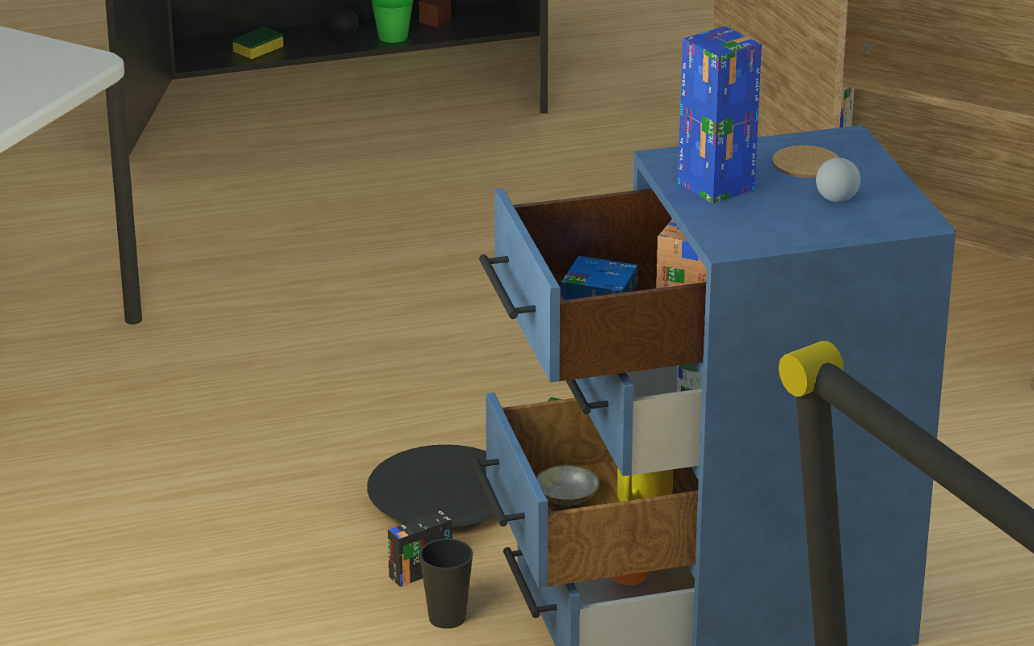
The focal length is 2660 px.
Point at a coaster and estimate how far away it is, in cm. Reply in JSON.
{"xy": [801, 160], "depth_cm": 342.1}
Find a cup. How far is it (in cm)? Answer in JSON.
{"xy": [446, 580], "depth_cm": 354.0}
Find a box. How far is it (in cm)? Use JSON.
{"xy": [598, 278], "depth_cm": 340.5}
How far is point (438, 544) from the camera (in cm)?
358.8
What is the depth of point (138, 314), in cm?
431.2
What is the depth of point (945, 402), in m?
4.101
